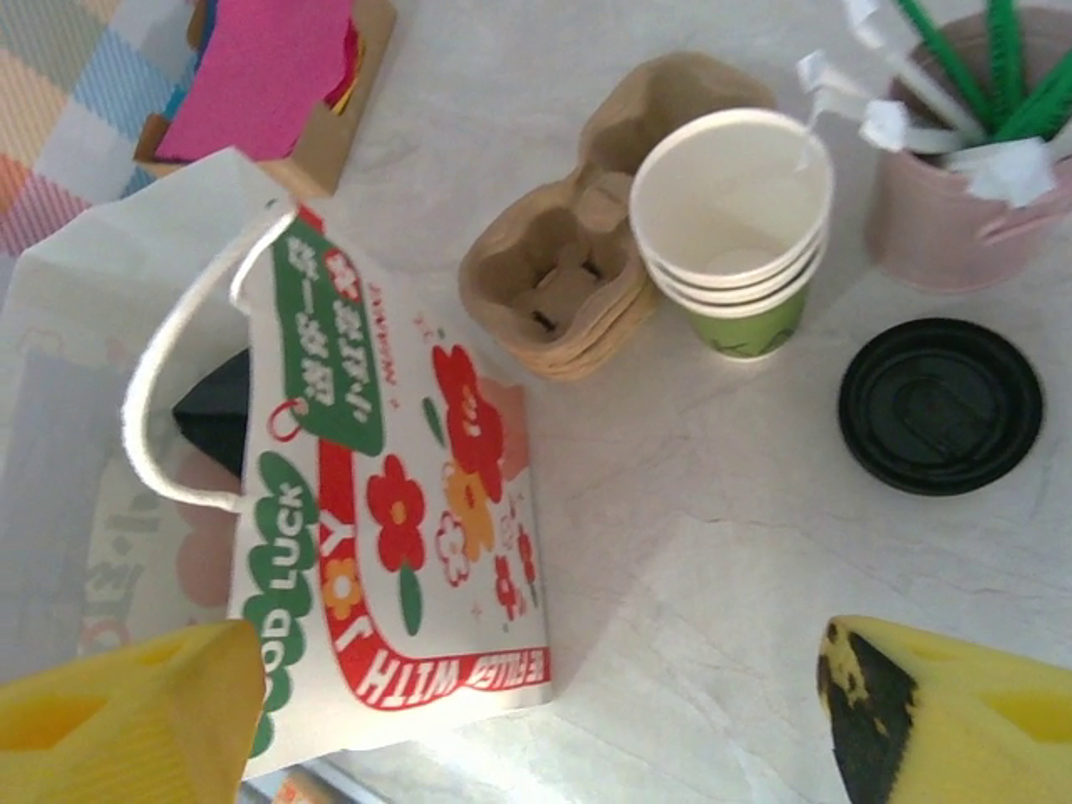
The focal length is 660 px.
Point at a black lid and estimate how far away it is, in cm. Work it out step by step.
Location: (940, 411)
Edge pixels: (941, 319), (941, 494)
Size in pixels = 494 − 319 = 175 px
Actual size ≈ 9.0 cm
Distance = focal length × actual size / size in pixels = 660 × 9.0 / 175 = 33.9 cm
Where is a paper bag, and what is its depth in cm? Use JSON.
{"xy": [386, 585], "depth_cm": 23.5}
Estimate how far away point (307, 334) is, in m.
0.231
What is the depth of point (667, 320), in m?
0.442
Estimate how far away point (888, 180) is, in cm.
32.7
